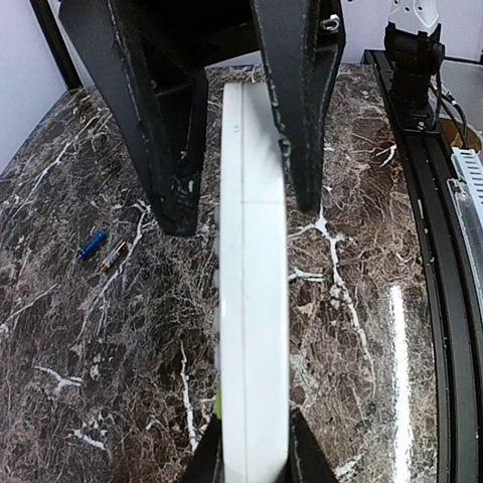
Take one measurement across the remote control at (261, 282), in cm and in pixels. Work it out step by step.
Physical size ~ 1.5 cm
Endpoints: (219, 282), (287, 282)
Size in pixels = 287 - 219 = 68 px
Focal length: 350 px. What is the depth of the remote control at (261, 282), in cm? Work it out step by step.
Depth = focal length * physical size / size in pixels = 350 * 1.5 / 68 = 7.7 cm
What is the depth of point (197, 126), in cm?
11.6
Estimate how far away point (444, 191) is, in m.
0.39
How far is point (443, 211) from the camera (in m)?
0.38
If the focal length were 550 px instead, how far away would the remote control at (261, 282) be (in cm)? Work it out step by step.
Depth = focal length * physical size / size in pixels = 550 * 1.5 / 68 = 12.1 cm
